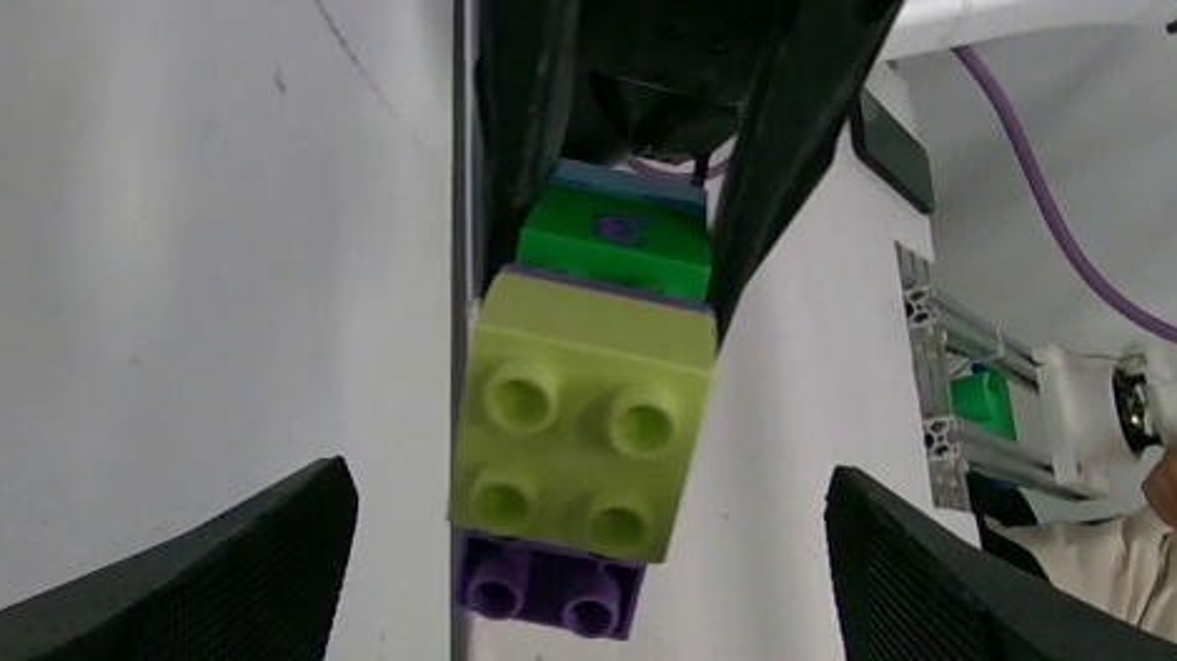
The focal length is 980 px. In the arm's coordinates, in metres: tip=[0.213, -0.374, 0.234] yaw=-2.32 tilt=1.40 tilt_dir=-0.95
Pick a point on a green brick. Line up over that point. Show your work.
Green brick: at (582, 234)
Going straight down, the gripper lands at: (44, 632)
Gap right in the picture ≈ -0.004 m
Gap up in the picture ≈ 0.041 m
Picture right, in the arm's axes = (cos(yaw), sin(yaw)) = (cos(-2.32), sin(-2.32)) = (-0.681, -0.732)
Picture up, in the arm's axes = (-sin(yaw), cos(yaw)) = (0.732, -0.681)
Move = gap right × picture right + gap up × picture up = -0.004 × (-0.681, -0.732) + 0.041 × (0.732, -0.681) = (0.033, -0.025) m
Goal = tip + move = (0.213, -0.374) + (0.033, -0.025) = (0.246, -0.399) m
Distance to move = √(0.033² + (-0.025)²) = 0.041 m
Lined up before the move (within 0.02 m)? 0.041 ≥ 0.02, so no
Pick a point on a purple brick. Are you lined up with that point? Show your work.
Purple brick: at (509, 579)
Going straight down, the gripper lands at: (44, 632)
Gap right in the picture ≈ -0.010 m (measured parallel to the ground, though from here the point appears right of the landing spot)
Gap up in the picture ≈ -0.016 m (measured parallel to the ground, though from here the point appears above the landing spot)
Picture right, in the arm's axes = (cos(yaw), sin(yaw)) = (cos(-2.32), sin(-2.32)) = (-0.681, -0.732)
Picture up, in the arm's axes = (-sin(yaw), cos(yaw)) = (0.732, -0.681)
Move = gap right × picture right + gap up × picture up = -0.010 × (-0.681, -0.732) + (-0.016) × (0.732, -0.681) = (-0.005, 0.018) m
Goal = tip + move = (0.213, -0.374) + (-0.005, 0.018) = (0.208, -0.356) m
Distance to move = √((-0.005)² + 0.018²) = 0.019 m
Lined up (within 0.02 m)? 0.019 < 0.02, so yes
